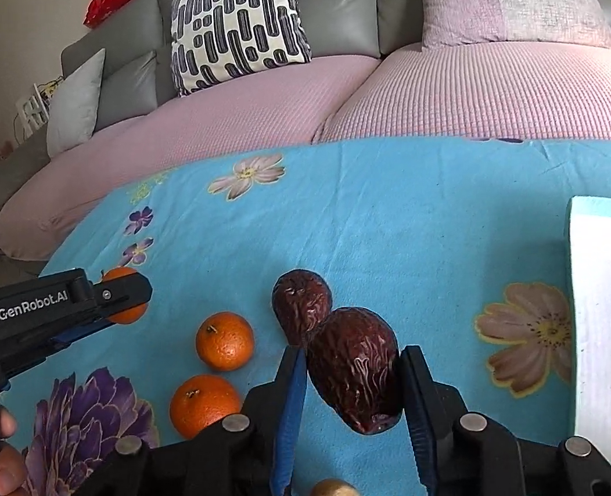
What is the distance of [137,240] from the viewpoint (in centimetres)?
35.0

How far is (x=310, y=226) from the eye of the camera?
0.273 meters

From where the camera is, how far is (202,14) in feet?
2.485

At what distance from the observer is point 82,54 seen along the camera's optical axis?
1.230 m

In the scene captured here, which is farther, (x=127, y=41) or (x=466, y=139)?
(x=127, y=41)

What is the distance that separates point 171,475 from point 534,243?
0.735ft

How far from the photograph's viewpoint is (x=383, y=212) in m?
0.259

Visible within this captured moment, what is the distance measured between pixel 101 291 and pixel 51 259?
13.23 inches

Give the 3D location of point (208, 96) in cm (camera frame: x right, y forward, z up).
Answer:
(-23.0, 74.5, 34.7)

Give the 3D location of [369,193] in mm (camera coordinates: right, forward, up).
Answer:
(51, 279, 44)

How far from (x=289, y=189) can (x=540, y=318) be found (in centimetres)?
23.6

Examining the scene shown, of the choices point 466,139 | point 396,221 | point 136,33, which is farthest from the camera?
point 136,33

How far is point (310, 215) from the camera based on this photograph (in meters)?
0.284

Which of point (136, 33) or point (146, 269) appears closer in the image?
point (146, 269)

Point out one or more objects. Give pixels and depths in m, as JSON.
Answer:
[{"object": "pink-covered grey sofa", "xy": [467, 98], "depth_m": 0.371}, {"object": "dark wrinkled date", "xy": [357, 371], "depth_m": 0.105}, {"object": "orange", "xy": [120, 272], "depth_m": 0.200}]

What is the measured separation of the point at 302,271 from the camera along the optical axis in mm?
207

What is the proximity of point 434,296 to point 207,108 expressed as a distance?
62.8cm

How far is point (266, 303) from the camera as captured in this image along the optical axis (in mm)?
231
